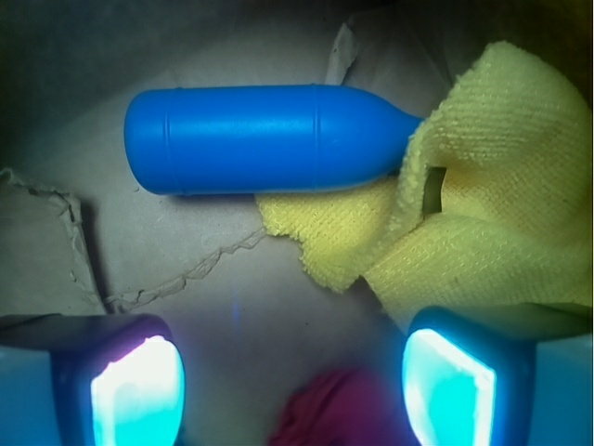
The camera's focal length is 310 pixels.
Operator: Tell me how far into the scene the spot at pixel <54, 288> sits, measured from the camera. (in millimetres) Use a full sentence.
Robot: The spot at pixel <54, 288> sits 110 millimetres from the camera.
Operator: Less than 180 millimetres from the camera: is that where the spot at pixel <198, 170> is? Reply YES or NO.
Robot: YES
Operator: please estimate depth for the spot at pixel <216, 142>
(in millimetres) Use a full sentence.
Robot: The distance between the lens and the spot at pixel <216, 142> is 85 millimetres.
